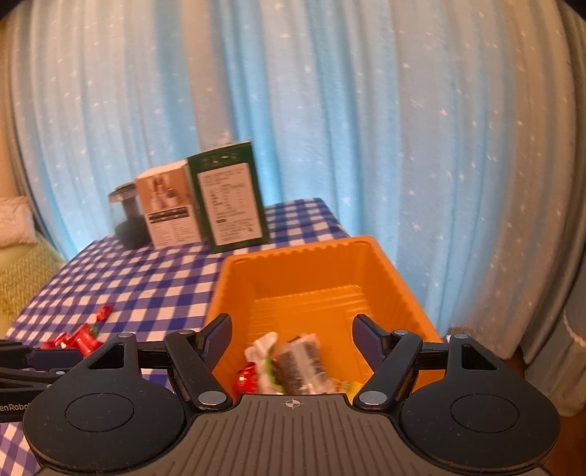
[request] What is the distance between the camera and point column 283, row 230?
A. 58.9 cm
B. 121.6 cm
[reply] A.
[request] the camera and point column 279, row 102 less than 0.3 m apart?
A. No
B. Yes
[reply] A.
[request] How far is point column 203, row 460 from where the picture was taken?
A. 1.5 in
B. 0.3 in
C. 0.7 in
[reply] A.
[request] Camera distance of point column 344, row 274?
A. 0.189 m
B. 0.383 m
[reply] B.
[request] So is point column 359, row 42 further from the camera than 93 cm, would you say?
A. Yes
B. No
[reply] B.
